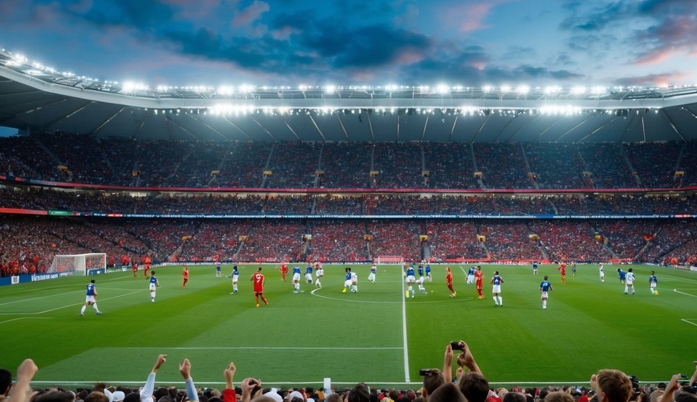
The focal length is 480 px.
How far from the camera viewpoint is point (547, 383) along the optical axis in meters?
13.2

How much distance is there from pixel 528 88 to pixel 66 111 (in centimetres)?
5168

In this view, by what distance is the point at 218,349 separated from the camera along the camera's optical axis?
17.8 metres

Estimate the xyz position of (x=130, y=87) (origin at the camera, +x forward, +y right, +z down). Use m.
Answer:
(51.81, -22.45, -11.74)

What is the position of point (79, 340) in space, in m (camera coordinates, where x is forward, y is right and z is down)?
(19.53, -10.39, 5.41)

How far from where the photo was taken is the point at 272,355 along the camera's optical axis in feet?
55.3

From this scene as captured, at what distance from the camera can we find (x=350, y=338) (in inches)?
752

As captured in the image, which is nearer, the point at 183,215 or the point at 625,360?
the point at 625,360

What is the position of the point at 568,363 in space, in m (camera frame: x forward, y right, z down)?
(14.95, 7.03, 5.19)

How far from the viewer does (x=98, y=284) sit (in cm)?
3804

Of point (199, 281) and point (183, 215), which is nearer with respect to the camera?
point (199, 281)

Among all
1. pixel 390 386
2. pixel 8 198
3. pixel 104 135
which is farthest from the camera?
pixel 104 135

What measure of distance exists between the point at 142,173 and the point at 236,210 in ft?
45.8

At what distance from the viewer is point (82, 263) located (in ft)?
157

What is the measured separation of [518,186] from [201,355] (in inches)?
2243

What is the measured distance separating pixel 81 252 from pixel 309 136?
32.9 meters

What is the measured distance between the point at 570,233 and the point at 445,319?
1808 inches

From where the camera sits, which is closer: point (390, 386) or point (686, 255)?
point (390, 386)

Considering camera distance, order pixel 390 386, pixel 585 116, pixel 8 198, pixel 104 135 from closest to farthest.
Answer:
1. pixel 390 386
2. pixel 8 198
3. pixel 585 116
4. pixel 104 135

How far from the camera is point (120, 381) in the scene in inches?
562

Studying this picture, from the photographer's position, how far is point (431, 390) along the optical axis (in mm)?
5448

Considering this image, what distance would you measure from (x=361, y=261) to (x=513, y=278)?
73.1ft

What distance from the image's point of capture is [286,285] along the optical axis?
120 feet
